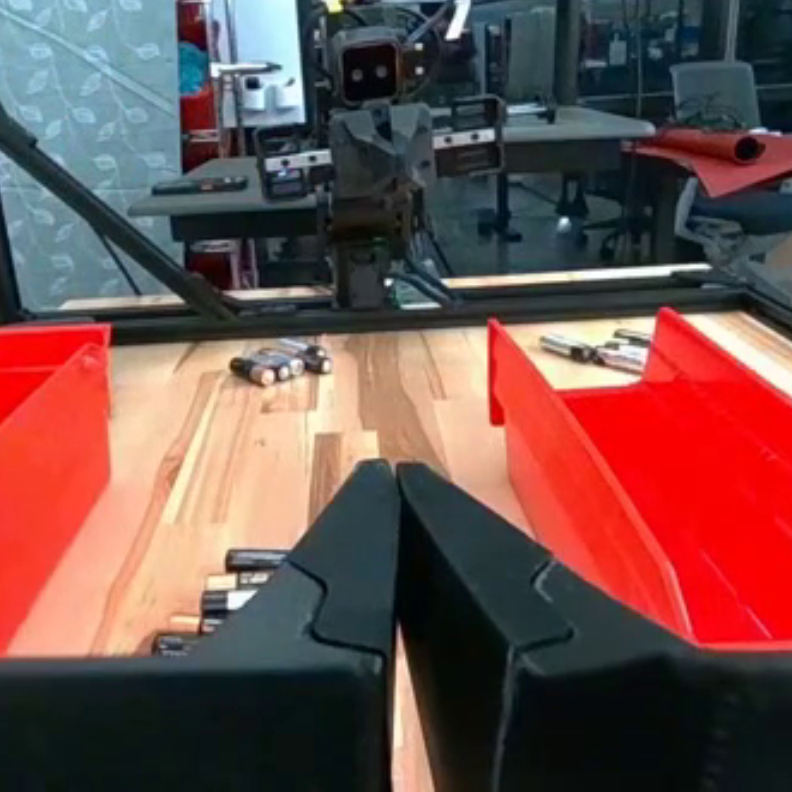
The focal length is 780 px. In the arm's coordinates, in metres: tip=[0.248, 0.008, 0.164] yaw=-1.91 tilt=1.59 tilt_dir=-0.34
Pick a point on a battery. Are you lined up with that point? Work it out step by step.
Battery: at (243, 560)
Going straight down, the gripper lands: below the picture
Gap right in the picture ≈ -0.064 m
Gap up in the picture ≈ 0.241 m
Picture right, in the arm's axes = (cos(yaw), sin(yaw)) = (cos(-1.91), sin(-1.91)) = (-0.333, -0.943)
Picture up, in the arm's axes = (-sin(yaw), cos(yaw)) = (0.943, -0.333)
Move = gap right * picture right + gap up * picture up = -0.064 * (-0.333, -0.943) + 0.241 * (0.943, -0.333) = (0.249, -0.020) m
Goal = tip + move = (0.248, 0.008) + (0.249, -0.020) = (0.497, -0.012) m
Distance to move = sqrt(0.249^2 + (-0.020)^2) = 0.250 m
Lined up (within 0.02 m)? 0.250 >= 0.02, so no
